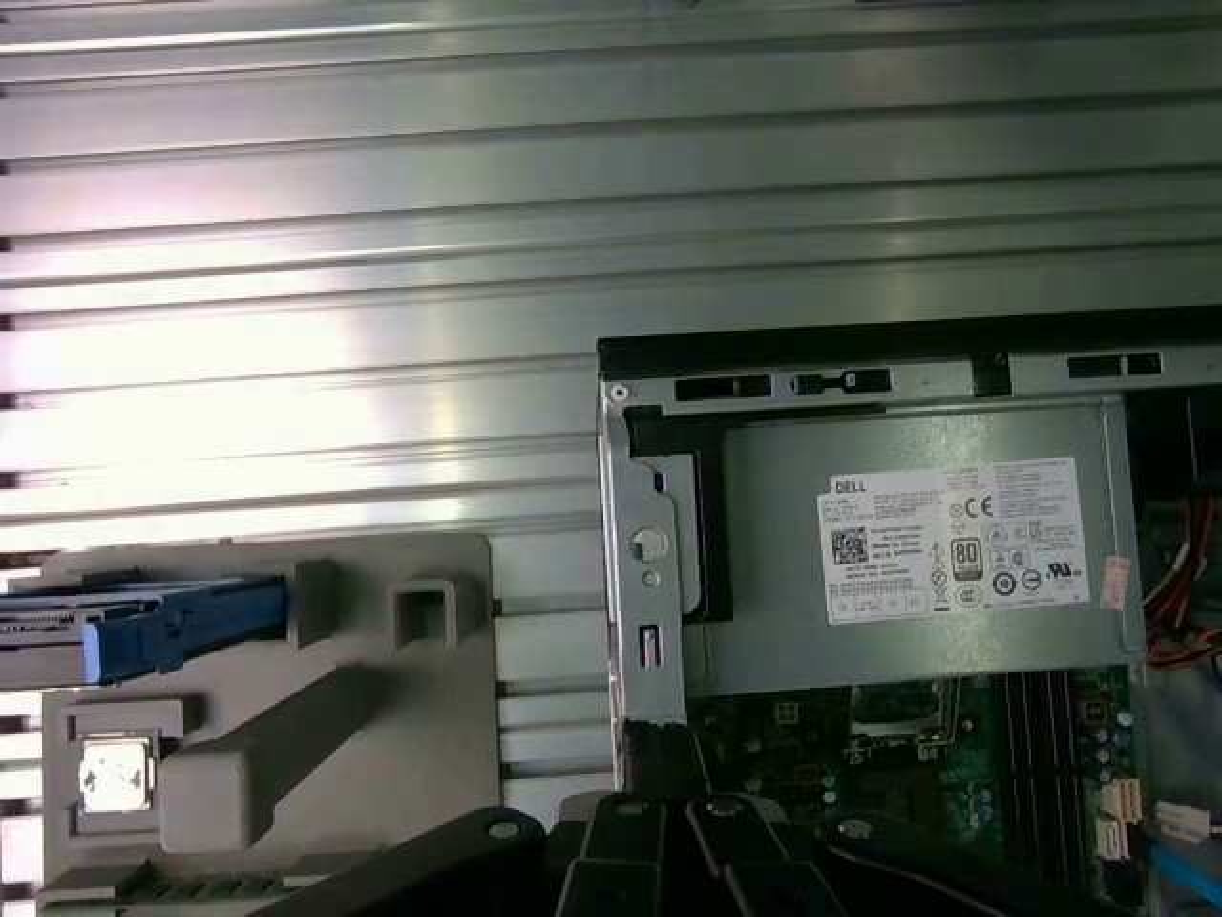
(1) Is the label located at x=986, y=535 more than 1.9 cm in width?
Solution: yes
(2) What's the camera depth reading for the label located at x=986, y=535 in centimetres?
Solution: 21.8 cm
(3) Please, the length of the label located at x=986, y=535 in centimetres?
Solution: 7.7 cm
